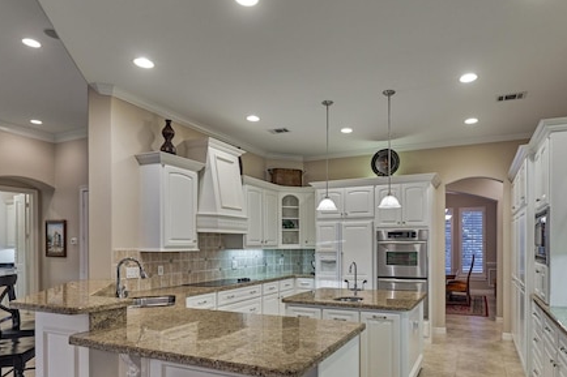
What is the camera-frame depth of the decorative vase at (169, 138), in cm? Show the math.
Edges: (166, 118), (169, 153)
Physical span across the line of sight ≈ 38.0 cm
Span in pixels = √((169 - 166)² + (153 - 118)²) = 35 px
Focal length ≈ 370 px
Distance = focal length × physical span / span in pixels = 370 × 38.0 / 35 = 401.7 cm
